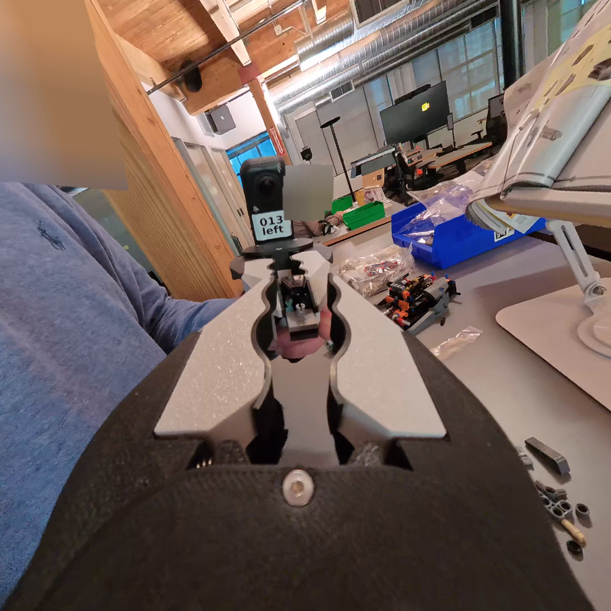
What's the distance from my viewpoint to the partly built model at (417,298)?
46.6 cm
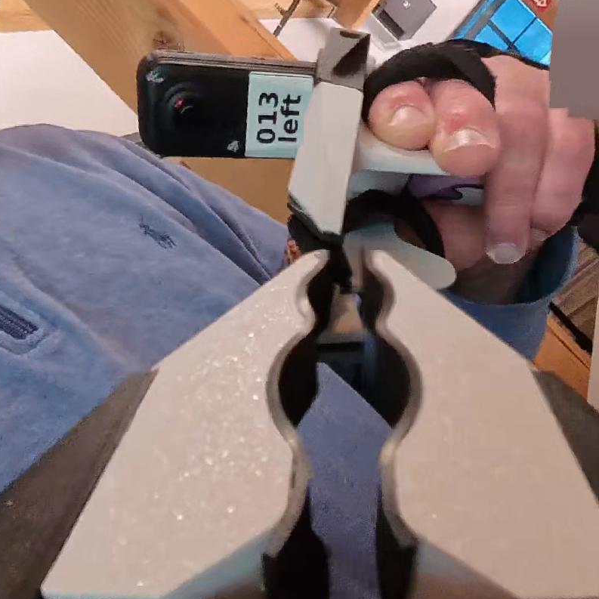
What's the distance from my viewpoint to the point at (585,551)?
6.5 cm
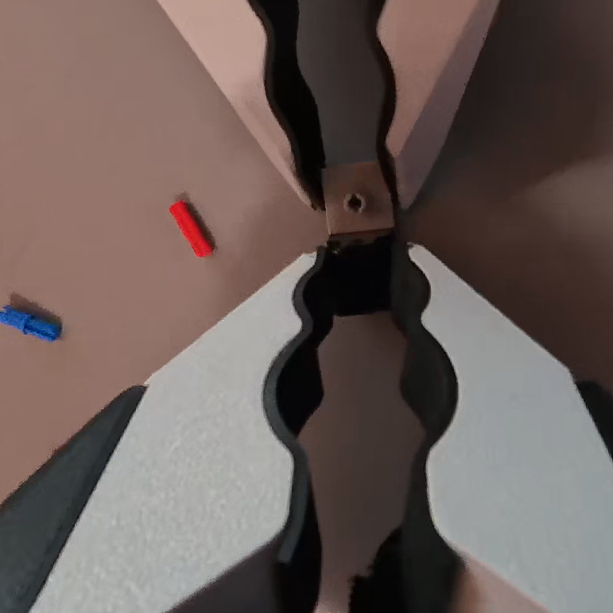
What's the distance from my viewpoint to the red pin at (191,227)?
16.9 cm
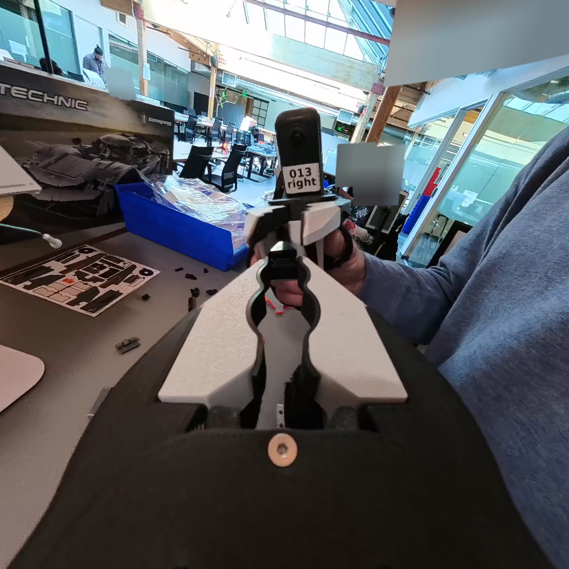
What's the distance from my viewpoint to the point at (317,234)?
14.8 cm
